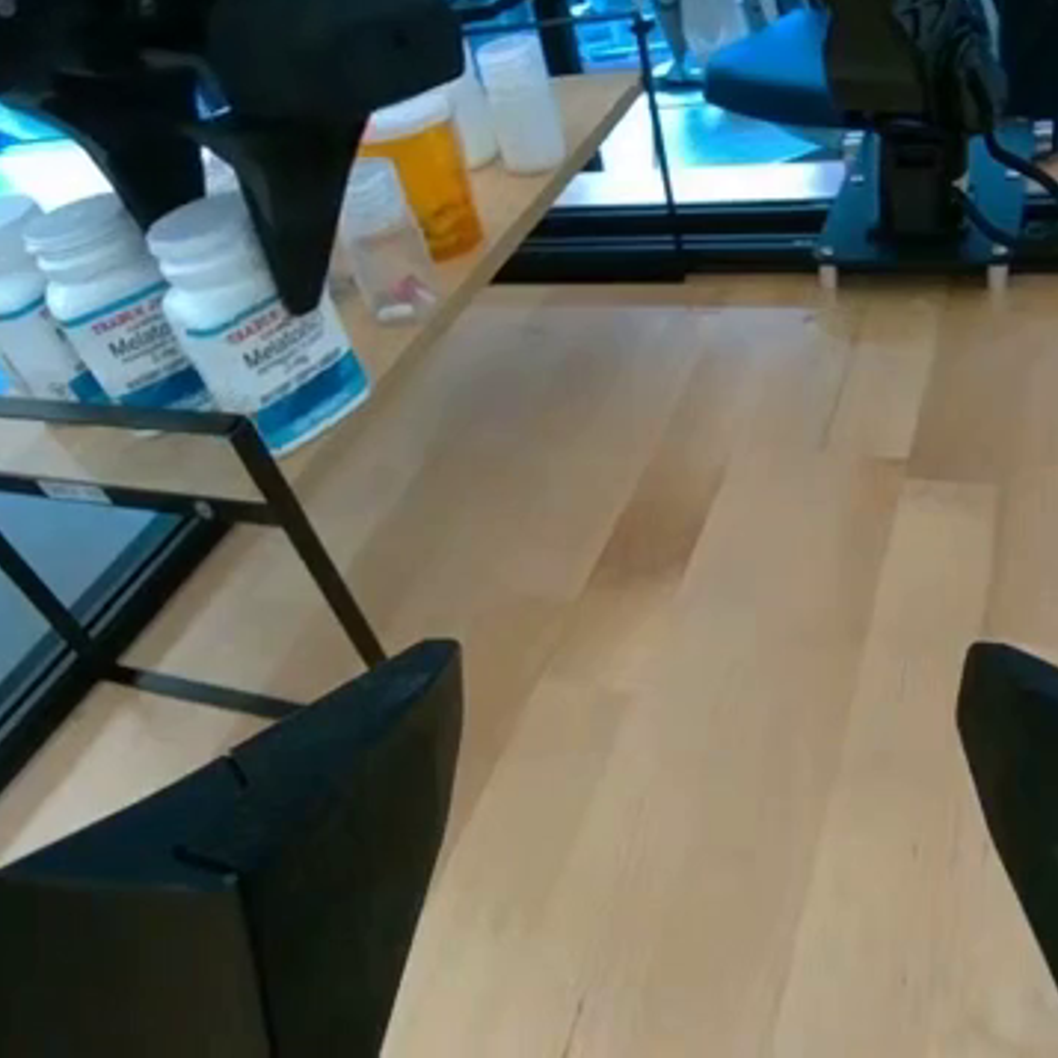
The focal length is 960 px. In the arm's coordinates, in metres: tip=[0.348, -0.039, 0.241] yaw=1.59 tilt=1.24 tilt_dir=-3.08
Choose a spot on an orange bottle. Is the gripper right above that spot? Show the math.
Orange bottle: at (413, 137)
Where the gripper would land: below the picture
Error right in the picture ≈ -0.104 m
Error up in the picture ≈ 0.354 m
Picture right, in the arm's axes = (cos(yaw), sin(yaw)) = (cos(1.59), sin(1.59)) = (-0.019, 1.000)
Picture up, in the arm's axes = (-sin(yaw), cos(yaw)) = (-1.000, -0.019)
Move = error right × picture right + error up × picture up = -0.104 × (-0.019, 1.000) + 0.354 × (-1.000, -0.019) = (-0.352, -0.111) m
Target = tip + move = (0.348, -0.039) + (-0.352, -0.111) = (-0.004, -0.150) m
Length of the move = √((-0.352)² + (-0.111)²) = 0.369 m
Lined up (within 0.02 m)? 0.369 ≥ 0.02, so no
